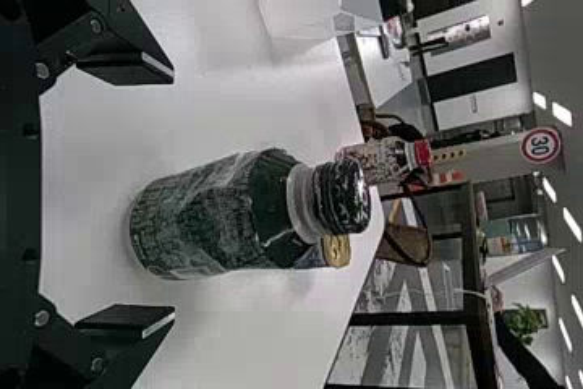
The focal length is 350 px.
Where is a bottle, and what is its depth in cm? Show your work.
Location: (240, 214)
Endpoints: (244, 155), (254, 268)
Apparent size = √((254 − 244)² + (268 − 155)²) = 113 px
True size ≈ 6.1 cm
Depth = focal length × true size ÷ apparent size = 350 × 6.1 ÷ 113 = 18.9 cm
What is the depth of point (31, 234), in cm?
8.9
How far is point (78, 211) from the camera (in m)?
0.20
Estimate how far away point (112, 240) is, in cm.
21.0
